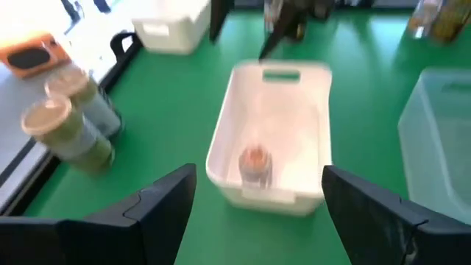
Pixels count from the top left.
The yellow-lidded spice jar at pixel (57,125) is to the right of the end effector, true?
no
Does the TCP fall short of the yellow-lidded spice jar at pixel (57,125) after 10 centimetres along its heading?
yes
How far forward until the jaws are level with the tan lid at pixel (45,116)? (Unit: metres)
0.178 metres
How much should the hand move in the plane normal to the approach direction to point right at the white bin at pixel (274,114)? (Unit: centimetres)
right 4.8 centimetres, down 4.6 centimetres
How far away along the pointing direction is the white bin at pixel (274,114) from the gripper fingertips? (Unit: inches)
11.0 inches
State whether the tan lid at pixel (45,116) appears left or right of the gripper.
left
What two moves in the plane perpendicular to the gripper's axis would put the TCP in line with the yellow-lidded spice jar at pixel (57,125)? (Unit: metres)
left 0.221 metres, down 0.028 metres
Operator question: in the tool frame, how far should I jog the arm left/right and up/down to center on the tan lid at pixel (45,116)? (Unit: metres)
left 0.244 metres, down 0.021 metres
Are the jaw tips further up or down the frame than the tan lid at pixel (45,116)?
down
